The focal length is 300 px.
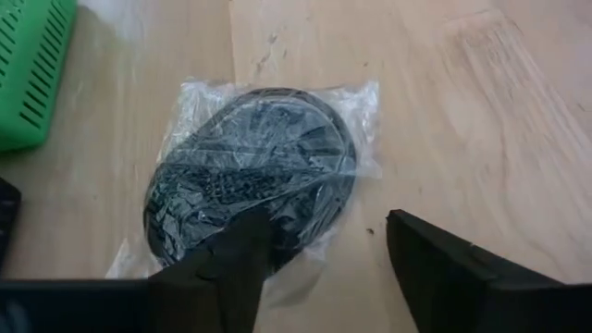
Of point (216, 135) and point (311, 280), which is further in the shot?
point (216, 135)

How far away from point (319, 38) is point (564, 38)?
0.388ft

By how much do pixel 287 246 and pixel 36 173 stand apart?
0.14 m

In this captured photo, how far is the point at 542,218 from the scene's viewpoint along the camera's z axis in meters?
0.11

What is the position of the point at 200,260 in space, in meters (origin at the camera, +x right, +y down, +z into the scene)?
(-0.022, 0.021, 0.067)

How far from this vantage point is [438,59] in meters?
0.15

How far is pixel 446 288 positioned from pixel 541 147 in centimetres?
9.2

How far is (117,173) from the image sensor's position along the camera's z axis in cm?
14.8

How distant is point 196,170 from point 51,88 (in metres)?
0.12

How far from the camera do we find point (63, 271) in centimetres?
13.0

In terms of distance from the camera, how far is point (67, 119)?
168 millimetres

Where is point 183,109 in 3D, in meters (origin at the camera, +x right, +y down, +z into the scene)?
(-0.060, -0.030, 0.156)

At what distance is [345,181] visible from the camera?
0.12 m

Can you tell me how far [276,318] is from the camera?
10.9 cm

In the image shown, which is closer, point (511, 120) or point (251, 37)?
point (511, 120)

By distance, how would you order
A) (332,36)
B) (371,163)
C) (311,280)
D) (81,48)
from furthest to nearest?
(81,48)
(332,36)
(371,163)
(311,280)

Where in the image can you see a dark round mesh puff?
[250, 176]

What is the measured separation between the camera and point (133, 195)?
5.54 inches
